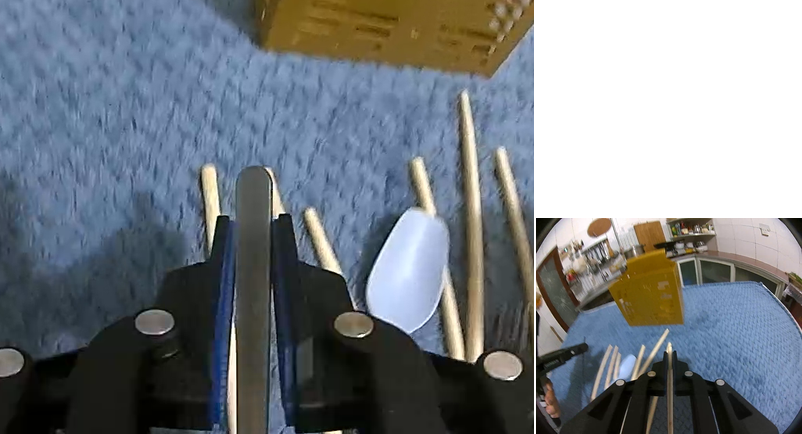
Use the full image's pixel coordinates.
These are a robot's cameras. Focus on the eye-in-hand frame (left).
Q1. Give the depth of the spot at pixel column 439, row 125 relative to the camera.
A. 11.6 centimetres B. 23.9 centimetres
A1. B. 23.9 centimetres

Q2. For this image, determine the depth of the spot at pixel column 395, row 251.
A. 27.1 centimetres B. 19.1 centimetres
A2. B. 19.1 centimetres

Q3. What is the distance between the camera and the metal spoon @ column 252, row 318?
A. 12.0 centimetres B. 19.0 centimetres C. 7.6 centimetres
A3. A. 12.0 centimetres

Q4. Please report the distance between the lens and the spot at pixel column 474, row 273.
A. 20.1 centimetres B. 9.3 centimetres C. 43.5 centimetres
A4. A. 20.1 centimetres

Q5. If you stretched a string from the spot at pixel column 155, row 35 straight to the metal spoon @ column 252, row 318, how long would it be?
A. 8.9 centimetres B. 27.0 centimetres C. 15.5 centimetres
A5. C. 15.5 centimetres

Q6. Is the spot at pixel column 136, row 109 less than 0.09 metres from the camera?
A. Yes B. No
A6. B. No

